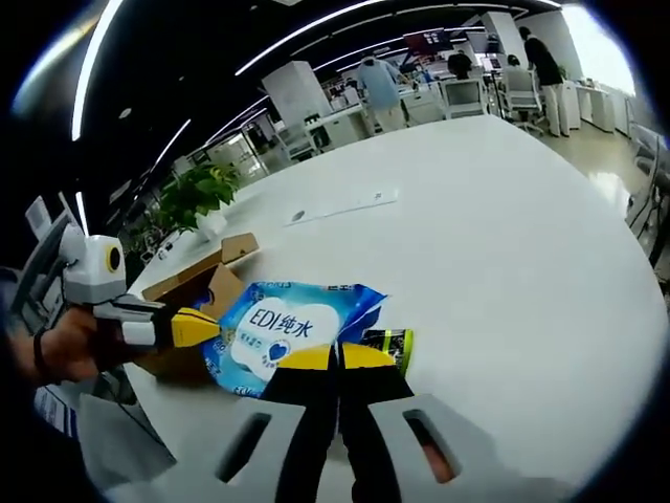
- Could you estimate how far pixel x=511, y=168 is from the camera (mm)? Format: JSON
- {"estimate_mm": 328}
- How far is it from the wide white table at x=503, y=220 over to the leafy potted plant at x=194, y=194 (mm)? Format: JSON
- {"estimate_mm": 853}
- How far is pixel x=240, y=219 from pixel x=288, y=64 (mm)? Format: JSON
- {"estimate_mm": 5228}
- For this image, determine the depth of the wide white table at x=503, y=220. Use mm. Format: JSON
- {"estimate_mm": 256}
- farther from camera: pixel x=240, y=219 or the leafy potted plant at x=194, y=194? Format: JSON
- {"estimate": "pixel x=240, y=219"}
